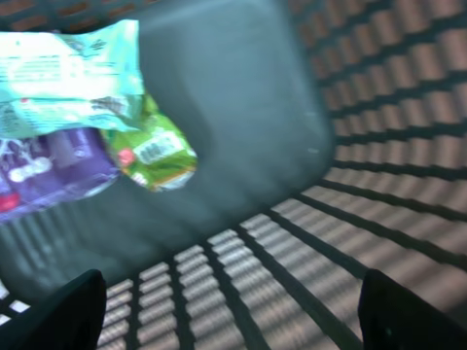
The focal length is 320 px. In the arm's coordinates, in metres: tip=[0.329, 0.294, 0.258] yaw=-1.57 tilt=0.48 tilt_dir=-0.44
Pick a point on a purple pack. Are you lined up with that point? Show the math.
Purple pack: pixel (6, 178)
Going straight down, the gripper lands at: (175, 203)
Gap right in the image ≈ -0.133 m
Gap up in the image ≈ 0.027 m
Image right, in the arm's axes = (cos(yaw), sin(yaw)) = (cos(-1.57), sin(-1.57)) = (0.001, -1.000)
Image up, in the arm's axes = (-sin(yaw), cos(yaw)) = (1.000, 0.001)
Move = gap right × image right + gap up × image up = -0.133 × (0.001, -1.000) + 0.027 × (1.000, 0.001) = (0.027, 0.133) m
Goal = tip + move = (0.329, 0.294) + (0.027, 0.133) = (0.356, 0.427) m
Distance to move = √(0.027² + 0.133²) = 0.136 m
Lined up (within 0.02 m)? 0.136 ≥ 0.02, so no
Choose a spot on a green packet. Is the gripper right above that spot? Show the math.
Green packet: pixel (153, 154)
Going straight down, the gripper lands at: (175, 203)
Gap right in the image ≈ -0.023 m
Gap up in the image ≈ 0.048 m
Image right, in the arm's axes = (cos(yaw), sin(yaw)) = (cos(-1.57), sin(-1.57)) = (0.001, -1.000)
Image up, in the arm's axes = (-sin(yaw), cos(yaw)) = (1.000, 0.001)
Move = gap right × image right + gap up × image up = -0.023 × (0.001, -1.000) + 0.048 × (1.000, 0.001) = (0.048, 0.023) m
Goal = tip + move = (0.329, 0.294) + (0.048, 0.023) = (0.377, 0.317) m
Distance to move = √(0.048² + 0.023²) = 0.053 m
Lined up (within 0.02 m)? 0.053 ≥ 0.02, so no
